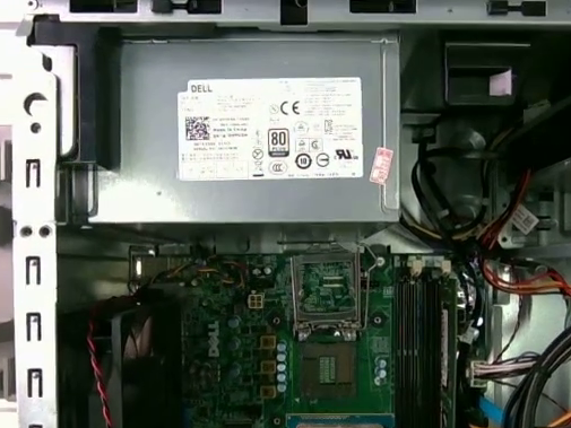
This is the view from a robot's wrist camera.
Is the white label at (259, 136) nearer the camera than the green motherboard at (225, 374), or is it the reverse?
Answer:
The white label
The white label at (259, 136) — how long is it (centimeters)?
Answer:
~7.7 cm
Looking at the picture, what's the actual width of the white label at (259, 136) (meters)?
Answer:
~0.042 m
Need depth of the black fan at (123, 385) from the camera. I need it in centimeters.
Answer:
~19.1 cm
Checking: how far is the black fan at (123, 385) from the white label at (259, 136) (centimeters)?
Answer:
~12.1 cm
